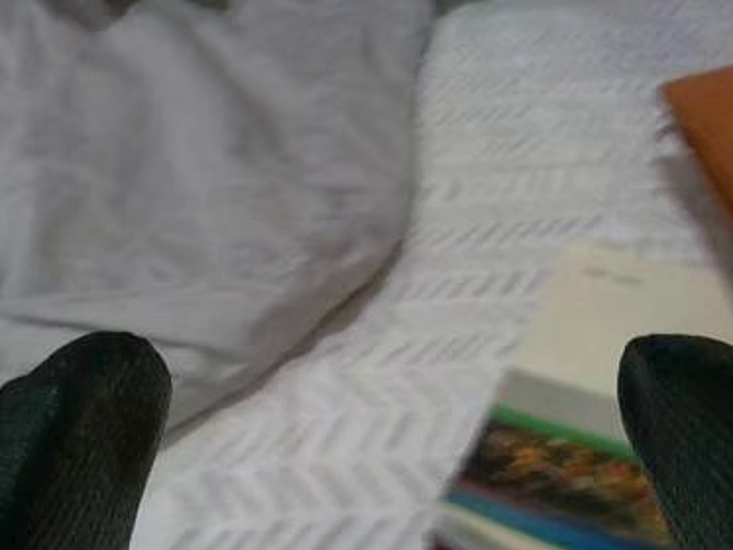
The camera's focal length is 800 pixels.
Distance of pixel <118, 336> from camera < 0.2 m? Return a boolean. True
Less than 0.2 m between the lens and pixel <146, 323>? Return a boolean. False
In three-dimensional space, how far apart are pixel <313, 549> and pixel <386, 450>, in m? 0.073 m
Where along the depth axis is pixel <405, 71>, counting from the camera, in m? 0.839 m
